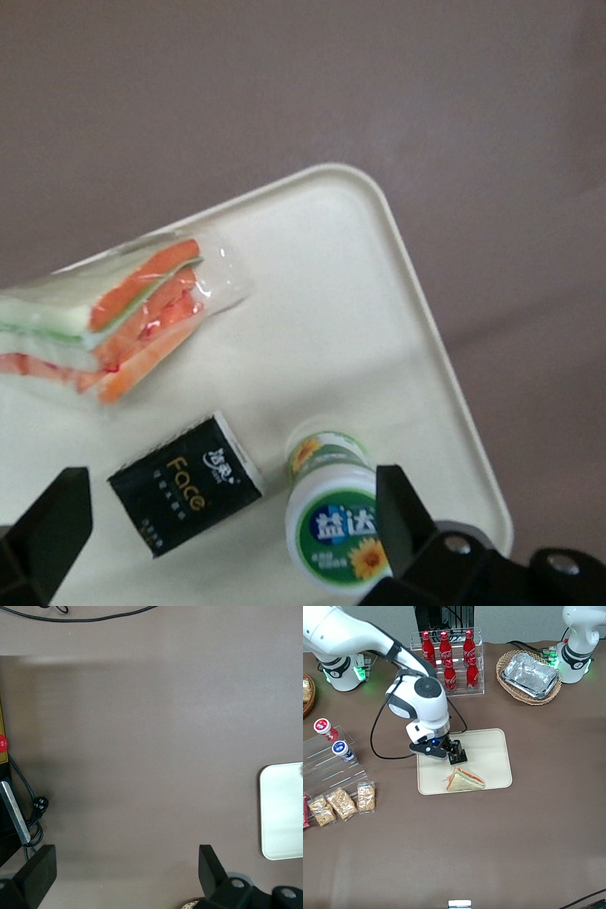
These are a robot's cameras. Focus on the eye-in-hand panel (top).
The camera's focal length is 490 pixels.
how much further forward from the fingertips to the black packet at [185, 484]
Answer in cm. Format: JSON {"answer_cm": 10.9}
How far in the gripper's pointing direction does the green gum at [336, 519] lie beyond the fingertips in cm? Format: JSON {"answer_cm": 5.4}
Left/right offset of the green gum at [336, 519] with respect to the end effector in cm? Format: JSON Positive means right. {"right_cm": 4.0}
